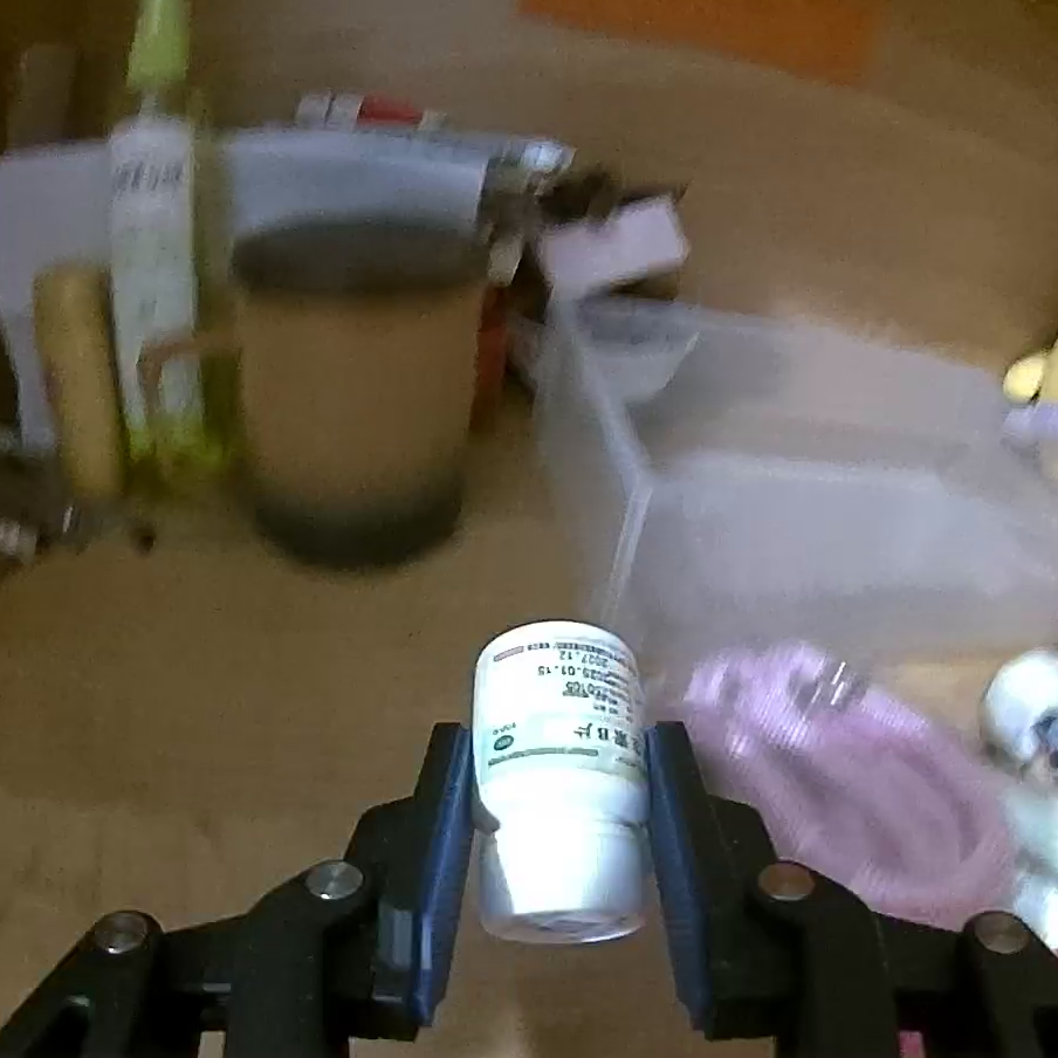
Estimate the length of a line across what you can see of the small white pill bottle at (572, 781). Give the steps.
Physical size ≈ 2.6 cm
Opposite edges: (473, 786), (644, 779)
Size in the image = √((644 − 473)² + (786 − 779)²) = 171 px
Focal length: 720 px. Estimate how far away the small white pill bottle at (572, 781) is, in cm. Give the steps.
Depth = focal length × physical size ÷ size in the image = 720 × 2.6 ÷ 171 = 10.9 cm
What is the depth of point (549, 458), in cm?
32.5
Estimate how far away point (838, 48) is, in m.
0.322
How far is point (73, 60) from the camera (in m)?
0.253
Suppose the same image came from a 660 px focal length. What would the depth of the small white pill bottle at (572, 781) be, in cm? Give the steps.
Depth = focal length × physical size ÷ size in the image = 660 × 2.6 ÷ 171 = 10.0 cm
